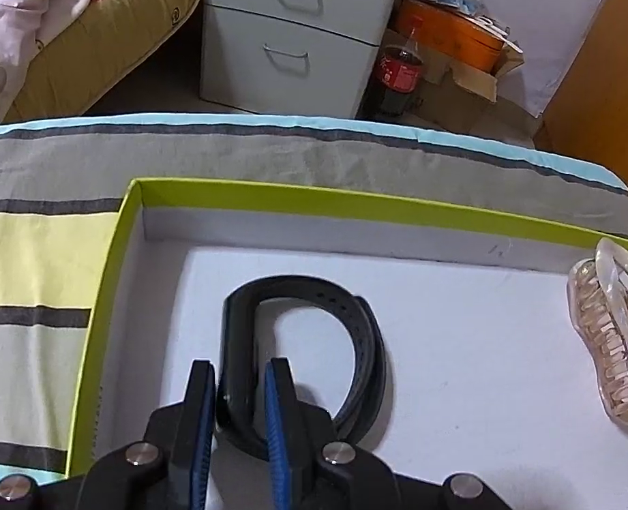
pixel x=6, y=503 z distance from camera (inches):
1.9
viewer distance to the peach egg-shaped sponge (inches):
Not in this picture.
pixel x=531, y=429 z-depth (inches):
5.9
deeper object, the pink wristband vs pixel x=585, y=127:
Not visible.
